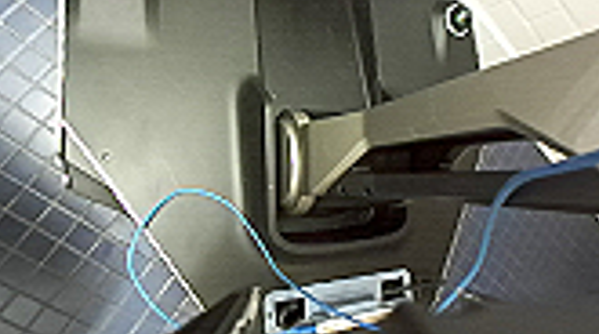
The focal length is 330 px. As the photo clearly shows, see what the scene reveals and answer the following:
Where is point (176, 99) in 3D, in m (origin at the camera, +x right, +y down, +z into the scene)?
(-0.148, -0.081, 0.389)

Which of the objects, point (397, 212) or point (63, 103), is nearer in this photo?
point (63, 103)

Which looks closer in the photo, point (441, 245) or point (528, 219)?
point (441, 245)

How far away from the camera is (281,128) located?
0.377 metres

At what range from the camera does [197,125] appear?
394mm

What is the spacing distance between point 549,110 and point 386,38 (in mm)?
416

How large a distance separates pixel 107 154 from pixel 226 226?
0.156 metres

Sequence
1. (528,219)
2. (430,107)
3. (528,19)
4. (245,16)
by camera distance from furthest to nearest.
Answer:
(528,219), (528,19), (245,16), (430,107)

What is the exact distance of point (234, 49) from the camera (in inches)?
16.72

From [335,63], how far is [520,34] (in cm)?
66.2

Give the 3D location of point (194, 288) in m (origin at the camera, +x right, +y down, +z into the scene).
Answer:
(-0.121, 0.140, 0.368)

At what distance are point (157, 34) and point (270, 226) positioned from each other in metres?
0.269

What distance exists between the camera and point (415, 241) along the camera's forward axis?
490 millimetres

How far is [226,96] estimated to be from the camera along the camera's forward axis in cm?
41.1

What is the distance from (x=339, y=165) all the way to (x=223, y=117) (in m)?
0.182

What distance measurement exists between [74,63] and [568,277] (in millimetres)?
1560

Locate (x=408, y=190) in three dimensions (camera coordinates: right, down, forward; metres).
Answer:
(0.081, 0.018, 0.244)

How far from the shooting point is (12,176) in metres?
0.576

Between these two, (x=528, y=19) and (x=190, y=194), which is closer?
(x=190, y=194)

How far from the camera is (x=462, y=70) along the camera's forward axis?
576 mm

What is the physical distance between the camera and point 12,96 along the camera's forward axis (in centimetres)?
58.0

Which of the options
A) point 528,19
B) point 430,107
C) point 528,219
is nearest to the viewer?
point 430,107

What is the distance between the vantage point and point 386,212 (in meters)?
0.491
